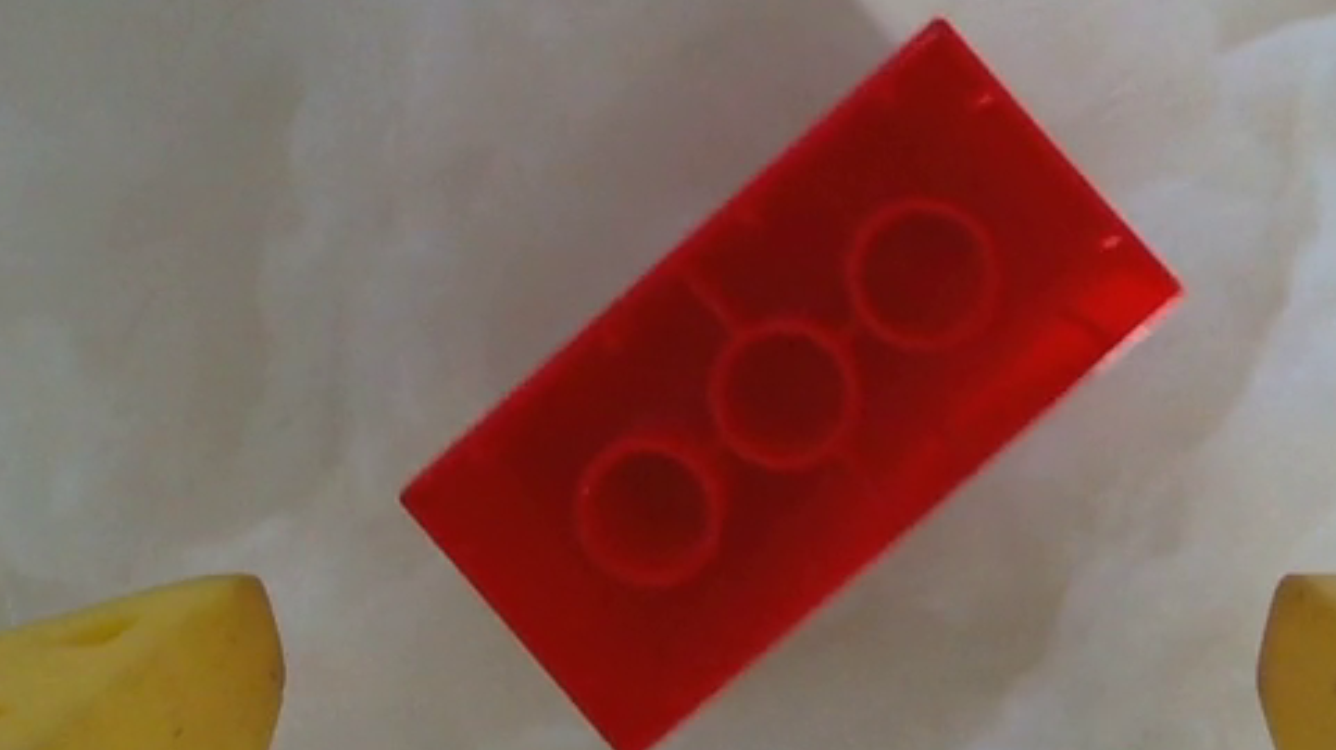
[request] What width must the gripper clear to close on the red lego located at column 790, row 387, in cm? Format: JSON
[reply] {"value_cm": 3.1}
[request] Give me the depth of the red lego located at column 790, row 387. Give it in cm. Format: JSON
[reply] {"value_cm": 9.7}
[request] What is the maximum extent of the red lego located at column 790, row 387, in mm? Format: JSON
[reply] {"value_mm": 63}
